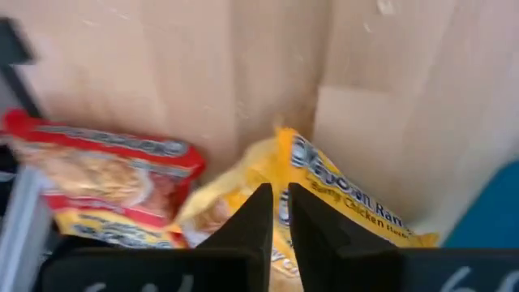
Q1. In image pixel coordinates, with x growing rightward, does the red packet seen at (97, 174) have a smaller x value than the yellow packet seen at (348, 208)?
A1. yes

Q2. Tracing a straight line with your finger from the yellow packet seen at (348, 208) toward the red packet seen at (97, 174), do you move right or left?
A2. left

